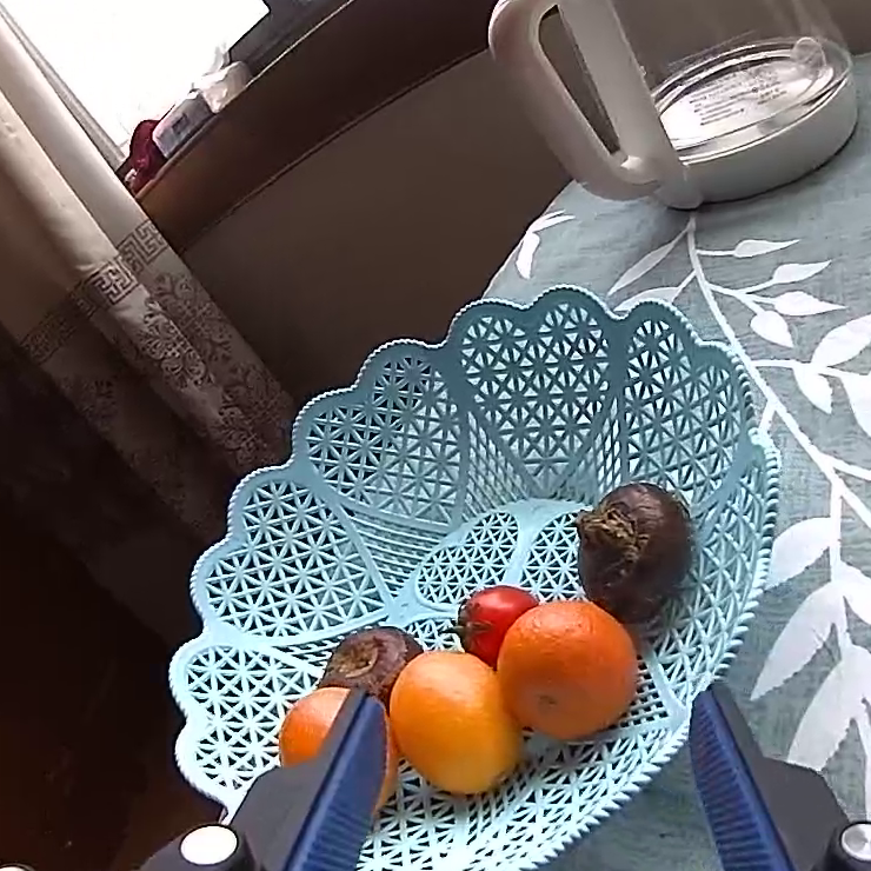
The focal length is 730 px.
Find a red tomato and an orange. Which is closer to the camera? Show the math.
Red tomato: pixel (483, 625), depth ≈ 21.9 cm
Orange: pixel (567, 657), depth ≈ 18.9 cm
Compare the depths: 18.9 < 21.9
Closer to the camera: orange
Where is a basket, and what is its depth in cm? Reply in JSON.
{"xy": [443, 477], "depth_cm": 29.7}
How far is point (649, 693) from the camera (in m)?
0.202
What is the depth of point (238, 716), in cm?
23.6
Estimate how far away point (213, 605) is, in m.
0.260
